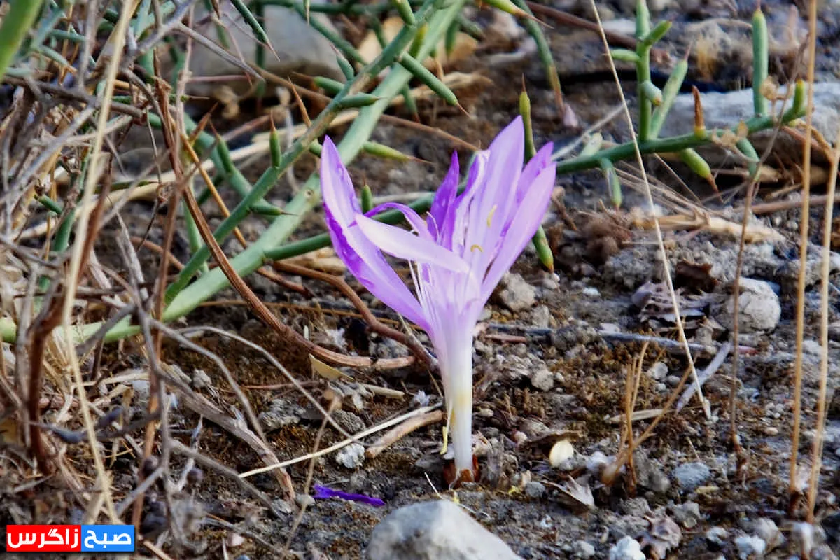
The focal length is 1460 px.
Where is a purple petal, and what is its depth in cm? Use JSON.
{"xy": [358, 242], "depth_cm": 41.1}
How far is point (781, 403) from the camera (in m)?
0.470
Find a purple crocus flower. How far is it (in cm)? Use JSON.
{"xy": [446, 253], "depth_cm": 39.9}
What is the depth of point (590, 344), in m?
0.512
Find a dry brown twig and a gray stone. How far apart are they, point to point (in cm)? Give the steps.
Dry brown twig: at (261, 306), depth: about 45.7 cm
Gray stone: at (753, 307), depth: about 51.7 cm
Gap in the image plane: about 16.7 cm
Depth gap = 51.7 - 45.7 = 6.0 cm
Total distance = sqrt(gap in the image plane^2 + depth gap^2) = sqrt(16.7^2 + 6.0^2) = 17.7 cm
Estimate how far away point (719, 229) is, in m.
0.574
